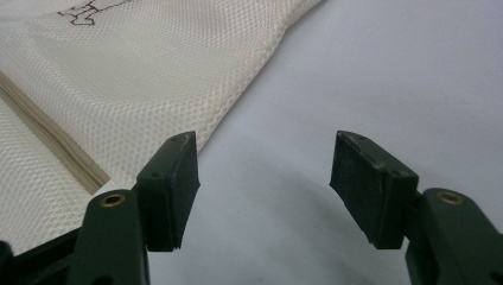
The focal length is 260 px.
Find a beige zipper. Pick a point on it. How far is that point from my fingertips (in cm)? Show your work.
Where the fingertips would meet: at (271, 162), depth ≈ 11.2 cm
Beige zipper: at (77, 162), depth ≈ 16.8 cm
Ahead = object depth − fingertip depth = 16.8 − 11.2 = 5.6 cm
Right of the fingertips ≈ -12.3 cm
Down from the fingertips ≈ 0.4 cm
Distance = √(ahead² + right² + down²) = √(5.6² + (-12.3)² + 0.4²) = 13.5 cm
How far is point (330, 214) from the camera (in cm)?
12.4
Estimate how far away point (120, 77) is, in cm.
19.8
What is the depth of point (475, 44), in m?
0.16
